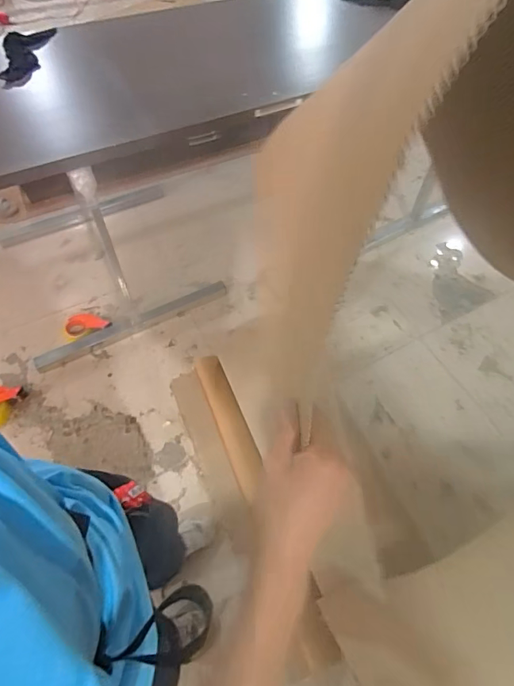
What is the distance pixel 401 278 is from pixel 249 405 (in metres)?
0.908

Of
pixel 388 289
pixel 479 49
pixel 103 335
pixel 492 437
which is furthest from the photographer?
pixel 388 289

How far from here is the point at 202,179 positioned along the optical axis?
2177mm

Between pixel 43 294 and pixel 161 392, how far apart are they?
73.0 centimetres

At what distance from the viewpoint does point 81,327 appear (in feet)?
5.427

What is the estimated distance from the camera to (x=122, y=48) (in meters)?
1.257

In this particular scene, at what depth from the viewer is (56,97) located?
4.332 feet

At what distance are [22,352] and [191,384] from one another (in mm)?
675

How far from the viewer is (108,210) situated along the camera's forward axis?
211.3 centimetres

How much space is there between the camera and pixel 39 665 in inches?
10.39

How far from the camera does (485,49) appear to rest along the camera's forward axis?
540 mm

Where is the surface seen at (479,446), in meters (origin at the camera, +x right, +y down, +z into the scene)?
(0.751, 0.334, 1.485)

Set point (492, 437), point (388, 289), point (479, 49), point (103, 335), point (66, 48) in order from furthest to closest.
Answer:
point (388, 289)
point (103, 335)
point (492, 437)
point (66, 48)
point (479, 49)

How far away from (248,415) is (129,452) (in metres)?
0.424

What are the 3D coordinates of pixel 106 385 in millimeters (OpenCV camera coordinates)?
(-563, 142, 1610)

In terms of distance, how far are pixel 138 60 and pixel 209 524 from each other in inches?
57.83

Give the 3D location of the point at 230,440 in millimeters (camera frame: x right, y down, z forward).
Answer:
(-93, 320, 1524)

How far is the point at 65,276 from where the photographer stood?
185.2 cm

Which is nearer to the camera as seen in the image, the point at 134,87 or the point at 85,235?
the point at 134,87

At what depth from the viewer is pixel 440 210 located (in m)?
2.017

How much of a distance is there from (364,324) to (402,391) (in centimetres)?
31.1

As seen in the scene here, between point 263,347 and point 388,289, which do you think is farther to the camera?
point 388,289
